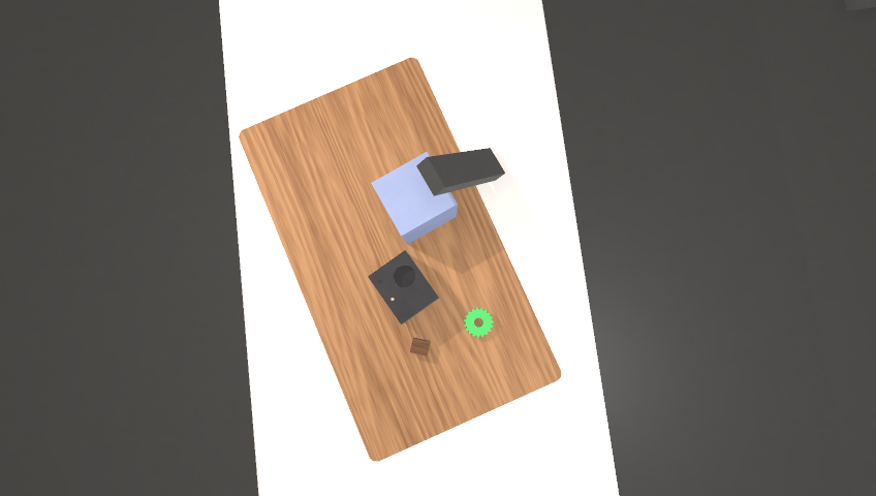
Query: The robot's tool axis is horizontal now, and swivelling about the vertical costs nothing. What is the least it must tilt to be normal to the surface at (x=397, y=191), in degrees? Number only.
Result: 90
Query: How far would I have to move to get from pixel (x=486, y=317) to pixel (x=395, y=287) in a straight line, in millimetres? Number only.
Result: 173
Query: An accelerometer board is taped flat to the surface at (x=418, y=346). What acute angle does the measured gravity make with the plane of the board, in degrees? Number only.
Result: 89
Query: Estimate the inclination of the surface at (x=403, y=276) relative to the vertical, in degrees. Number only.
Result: 90
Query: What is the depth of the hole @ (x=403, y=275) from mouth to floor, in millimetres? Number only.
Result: 19
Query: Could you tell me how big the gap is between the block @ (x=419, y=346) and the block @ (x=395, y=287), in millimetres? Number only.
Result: 30
